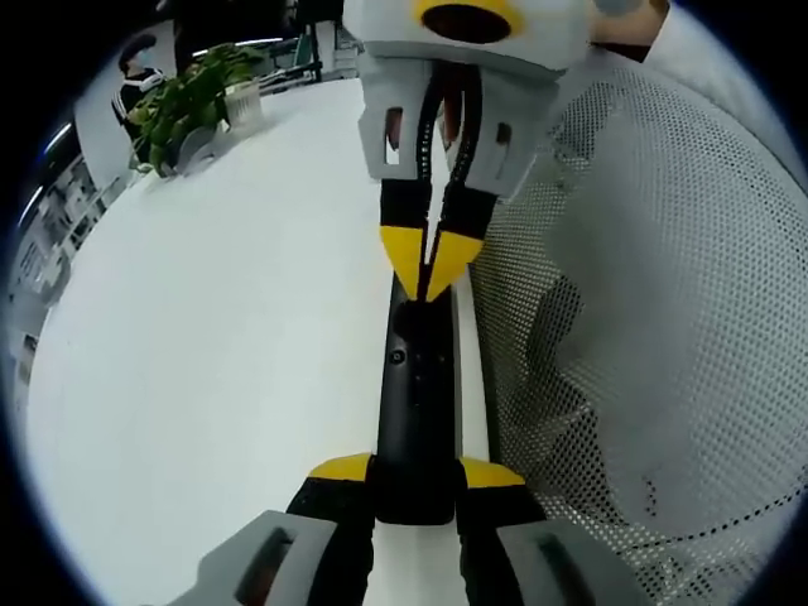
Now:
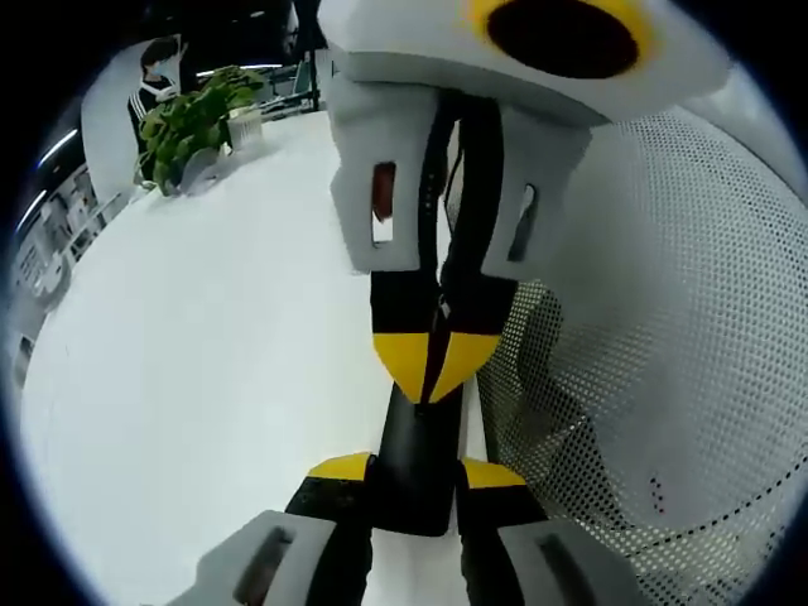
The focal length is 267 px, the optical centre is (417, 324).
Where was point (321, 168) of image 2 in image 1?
[322, 141]
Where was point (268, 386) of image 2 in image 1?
[267, 382]
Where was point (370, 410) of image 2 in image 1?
[372, 408]
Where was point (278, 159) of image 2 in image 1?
[278, 133]
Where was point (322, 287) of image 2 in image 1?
[322, 272]
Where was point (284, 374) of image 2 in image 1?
[283, 368]
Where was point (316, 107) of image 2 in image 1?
[318, 79]
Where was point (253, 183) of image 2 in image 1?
[251, 159]
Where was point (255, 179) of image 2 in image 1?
[254, 155]
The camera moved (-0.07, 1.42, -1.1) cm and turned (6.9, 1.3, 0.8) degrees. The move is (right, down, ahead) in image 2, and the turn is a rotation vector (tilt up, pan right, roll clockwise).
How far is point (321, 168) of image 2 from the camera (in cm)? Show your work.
Match in image 1: (322, 141)
Lens distortion: too large to triangulate
Depth ≈ 37.1 cm
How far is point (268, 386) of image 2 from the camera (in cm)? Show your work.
Match in image 1: (267, 382)
Lens distortion: too large to triangulate
Depth ≈ 14.8 cm
